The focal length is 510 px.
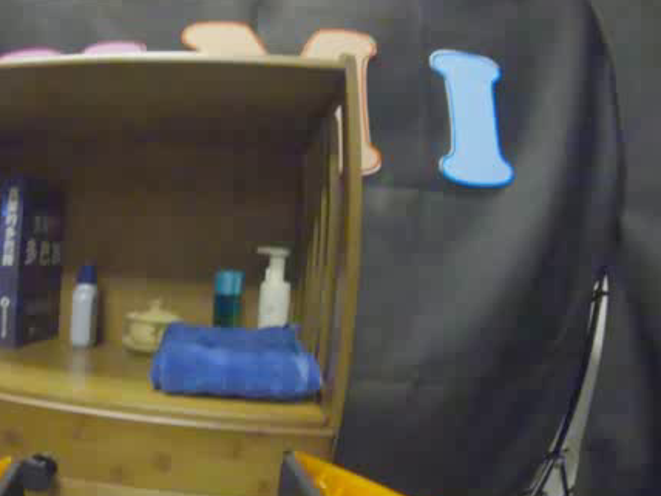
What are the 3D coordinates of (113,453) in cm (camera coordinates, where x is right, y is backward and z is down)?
(-19.1, -40.5, 22.3)

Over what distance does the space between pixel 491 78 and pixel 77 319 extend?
929 millimetres

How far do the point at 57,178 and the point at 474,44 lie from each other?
0.880 metres

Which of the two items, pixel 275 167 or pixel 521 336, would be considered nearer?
pixel 275 167

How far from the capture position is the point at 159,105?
595 millimetres

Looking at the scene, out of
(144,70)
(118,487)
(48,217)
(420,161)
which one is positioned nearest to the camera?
(118,487)

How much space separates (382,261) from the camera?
2.934 feet

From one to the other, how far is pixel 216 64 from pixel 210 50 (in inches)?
16.89

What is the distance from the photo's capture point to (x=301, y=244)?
758 millimetres

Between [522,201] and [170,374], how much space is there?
0.761 m

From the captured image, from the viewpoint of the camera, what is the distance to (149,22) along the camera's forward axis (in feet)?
2.729

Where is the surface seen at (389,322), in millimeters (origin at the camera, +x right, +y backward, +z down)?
(110, -891, 147)

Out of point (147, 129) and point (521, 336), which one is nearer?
point (147, 129)

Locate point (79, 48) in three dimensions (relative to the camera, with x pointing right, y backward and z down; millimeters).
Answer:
(-441, -805, -448)

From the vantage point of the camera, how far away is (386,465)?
2.918 feet

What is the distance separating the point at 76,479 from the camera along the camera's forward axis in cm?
39.5

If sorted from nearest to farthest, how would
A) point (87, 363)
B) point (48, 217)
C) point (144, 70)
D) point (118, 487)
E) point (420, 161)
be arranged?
point (118, 487)
point (144, 70)
point (87, 363)
point (48, 217)
point (420, 161)

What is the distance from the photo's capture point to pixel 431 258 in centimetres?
91.1

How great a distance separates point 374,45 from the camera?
0.915 metres

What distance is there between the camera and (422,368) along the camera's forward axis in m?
0.900

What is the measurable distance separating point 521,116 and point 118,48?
80.2cm

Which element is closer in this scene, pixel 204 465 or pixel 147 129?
pixel 204 465

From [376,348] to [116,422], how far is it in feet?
1.807
